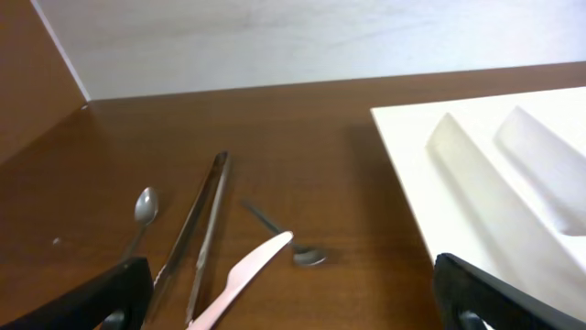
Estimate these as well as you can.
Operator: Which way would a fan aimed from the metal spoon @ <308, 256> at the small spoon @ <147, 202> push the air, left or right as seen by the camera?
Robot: left
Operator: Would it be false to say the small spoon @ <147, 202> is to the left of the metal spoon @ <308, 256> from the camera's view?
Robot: no
